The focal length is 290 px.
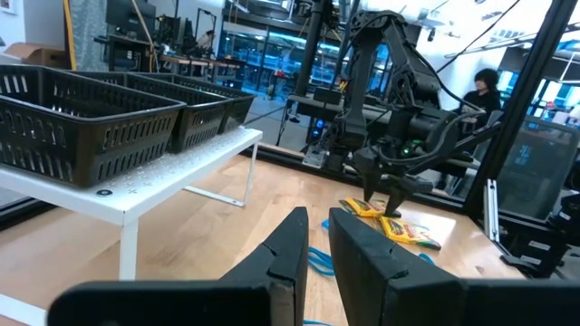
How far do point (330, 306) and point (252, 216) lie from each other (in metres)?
0.204

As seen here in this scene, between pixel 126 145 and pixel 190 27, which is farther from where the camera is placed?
pixel 190 27

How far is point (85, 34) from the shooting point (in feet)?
11.030

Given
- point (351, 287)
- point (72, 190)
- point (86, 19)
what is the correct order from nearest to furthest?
point (351, 287) → point (72, 190) → point (86, 19)

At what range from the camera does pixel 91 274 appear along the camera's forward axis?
30.1 cm

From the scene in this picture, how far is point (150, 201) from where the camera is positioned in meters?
0.211

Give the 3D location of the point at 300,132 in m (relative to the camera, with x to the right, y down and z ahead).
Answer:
(0.035, -0.147, 1.299)

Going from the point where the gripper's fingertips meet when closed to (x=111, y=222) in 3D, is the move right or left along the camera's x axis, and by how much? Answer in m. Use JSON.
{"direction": "left", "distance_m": 0.127}

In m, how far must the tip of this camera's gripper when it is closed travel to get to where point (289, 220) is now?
0.020

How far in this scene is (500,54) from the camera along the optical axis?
3.277m

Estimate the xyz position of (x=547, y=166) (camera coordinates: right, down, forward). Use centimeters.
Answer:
(154.5, 0.1, 175.6)

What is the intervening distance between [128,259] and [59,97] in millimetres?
173

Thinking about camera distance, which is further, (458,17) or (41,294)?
(458,17)

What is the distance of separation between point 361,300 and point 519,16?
4.365 meters

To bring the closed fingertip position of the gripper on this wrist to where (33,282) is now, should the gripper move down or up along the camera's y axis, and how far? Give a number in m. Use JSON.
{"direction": "down", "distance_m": 0.092}

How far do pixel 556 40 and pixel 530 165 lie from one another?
1528 millimetres

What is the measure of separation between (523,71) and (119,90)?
2.548 ft

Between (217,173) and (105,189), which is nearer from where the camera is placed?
(105,189)

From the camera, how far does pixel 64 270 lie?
299 mm

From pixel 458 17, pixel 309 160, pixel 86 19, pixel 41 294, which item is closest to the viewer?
pixel 41 294

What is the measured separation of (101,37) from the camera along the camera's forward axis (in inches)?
133.74

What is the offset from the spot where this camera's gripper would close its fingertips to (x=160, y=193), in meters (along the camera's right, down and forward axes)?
(-0.109, 0.001, 0.110)

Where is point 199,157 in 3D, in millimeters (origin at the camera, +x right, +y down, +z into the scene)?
(-95, -9, 301)

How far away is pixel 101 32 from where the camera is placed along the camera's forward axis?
339.0cm

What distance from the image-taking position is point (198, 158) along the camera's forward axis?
294 mm

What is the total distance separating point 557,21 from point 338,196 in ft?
1.884

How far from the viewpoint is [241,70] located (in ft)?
13.395
